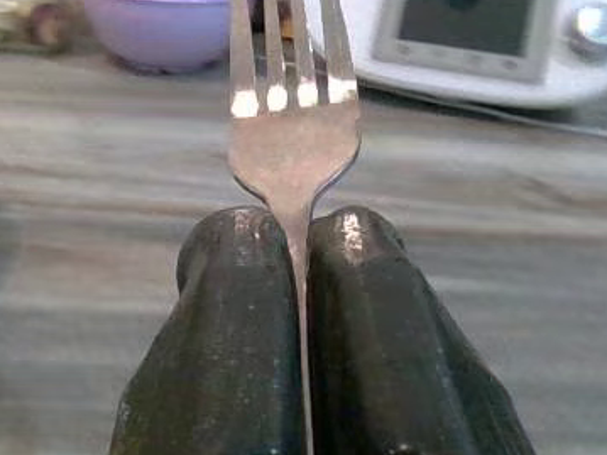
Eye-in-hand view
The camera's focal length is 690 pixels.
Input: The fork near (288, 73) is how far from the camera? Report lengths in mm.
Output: Its depth is about 135 millimetres.
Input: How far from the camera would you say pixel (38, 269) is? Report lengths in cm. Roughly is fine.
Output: Looks like 28 centimetres.
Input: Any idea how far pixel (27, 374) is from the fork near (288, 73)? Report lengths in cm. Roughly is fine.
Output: I get 15 centimetres.
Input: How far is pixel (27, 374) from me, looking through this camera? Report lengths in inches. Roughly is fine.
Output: Approximately 9 inches.
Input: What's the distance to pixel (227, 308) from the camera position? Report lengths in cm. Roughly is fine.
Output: 7 centimetres from the camera.
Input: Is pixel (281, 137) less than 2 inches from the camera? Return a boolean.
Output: false
